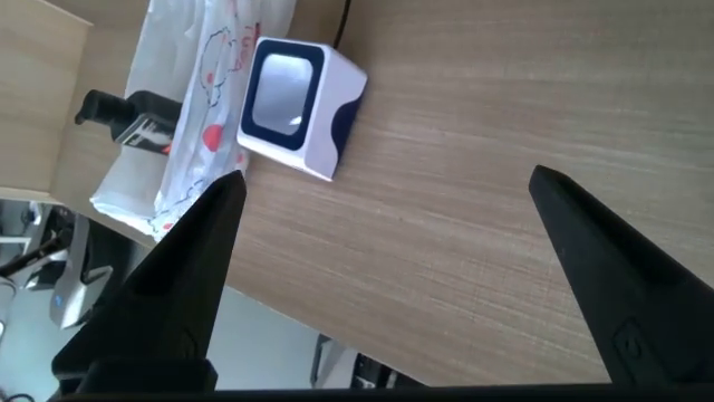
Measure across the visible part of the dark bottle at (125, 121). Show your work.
Real size ≈ 5.6 cm
Endpoints: (119, 143), (134, 93)
Size in pixels = √((134 − 119)² + (143 − 93)²) = 52 px
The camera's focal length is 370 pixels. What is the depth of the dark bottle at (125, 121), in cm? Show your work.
Depth = focal length × real size / size in pixels = 370 × 5.6 / 52 = 39.8 cm
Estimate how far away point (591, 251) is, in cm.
9.0
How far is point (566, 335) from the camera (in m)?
0.231
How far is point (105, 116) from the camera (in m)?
0.355
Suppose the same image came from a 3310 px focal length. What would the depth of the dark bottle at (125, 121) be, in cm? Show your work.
Depth = focal length × real size / size in pixels = 3310 × 5.6 / 52 = 356.5 cm
